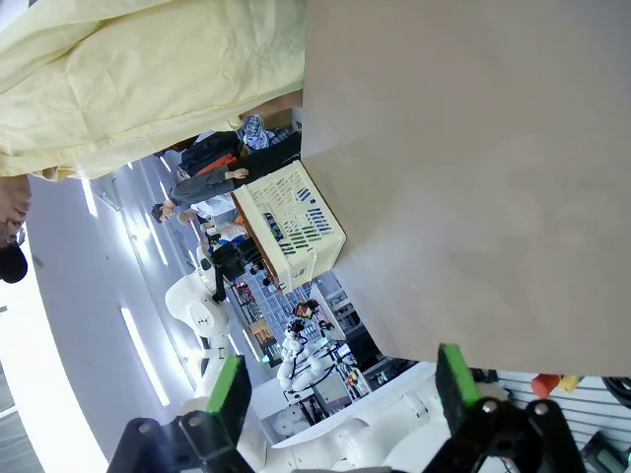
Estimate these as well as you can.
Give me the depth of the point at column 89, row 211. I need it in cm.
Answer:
Roughly 361.0 cm.
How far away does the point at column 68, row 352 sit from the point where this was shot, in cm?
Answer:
Roughly 217.9 cm.
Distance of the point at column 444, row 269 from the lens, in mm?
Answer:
Roughly 504 mm.
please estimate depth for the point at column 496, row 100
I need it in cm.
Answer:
Roughly 26.1 cm.
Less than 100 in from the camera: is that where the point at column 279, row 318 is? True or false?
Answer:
False.
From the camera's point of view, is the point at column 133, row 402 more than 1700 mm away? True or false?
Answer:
True.
